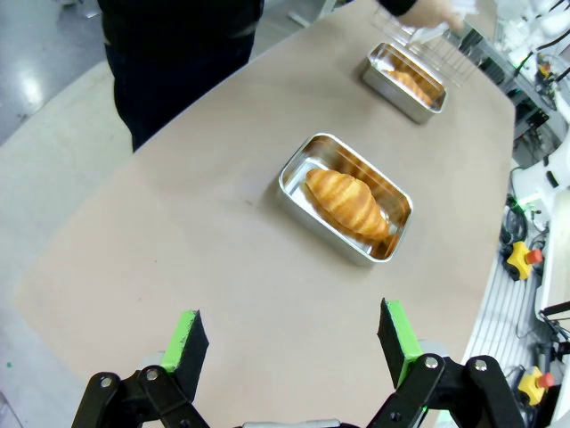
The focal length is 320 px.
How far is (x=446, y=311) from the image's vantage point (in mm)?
470

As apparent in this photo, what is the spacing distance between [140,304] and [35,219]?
1196 mm

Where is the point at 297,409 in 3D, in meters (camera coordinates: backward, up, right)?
(-0.355, -0.237, 0.016)

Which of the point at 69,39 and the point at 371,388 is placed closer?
the point at 371,388

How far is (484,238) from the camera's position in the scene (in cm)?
55.7

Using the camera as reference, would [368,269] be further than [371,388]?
Yes

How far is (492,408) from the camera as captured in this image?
2.60 inches

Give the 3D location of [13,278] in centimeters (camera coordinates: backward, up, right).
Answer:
(-99.8, -25.0, -114.0)

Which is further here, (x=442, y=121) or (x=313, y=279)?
(x=442, y=121)

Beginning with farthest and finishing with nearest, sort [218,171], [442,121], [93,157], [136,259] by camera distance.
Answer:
1. [93,157]
2. [442,121]
3. [218,171]
4. [136,259]

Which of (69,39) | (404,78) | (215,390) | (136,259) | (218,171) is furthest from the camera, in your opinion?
(69,39)

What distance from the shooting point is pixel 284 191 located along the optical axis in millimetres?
415

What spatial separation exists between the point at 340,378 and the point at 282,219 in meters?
0.229

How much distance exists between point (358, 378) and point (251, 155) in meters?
0.349

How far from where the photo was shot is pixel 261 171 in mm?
461

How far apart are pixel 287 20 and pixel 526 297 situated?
2.188m

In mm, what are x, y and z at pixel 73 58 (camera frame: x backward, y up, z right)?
(-1429, 934, -1232)

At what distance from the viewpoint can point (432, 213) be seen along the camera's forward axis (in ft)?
1.747

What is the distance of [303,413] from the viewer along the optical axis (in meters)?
0.355

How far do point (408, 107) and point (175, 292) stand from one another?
1.736 feet

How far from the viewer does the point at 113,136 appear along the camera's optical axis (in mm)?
1352

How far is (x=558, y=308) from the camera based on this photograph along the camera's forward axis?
21.63 inches

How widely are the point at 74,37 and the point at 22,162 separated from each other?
0.922 m
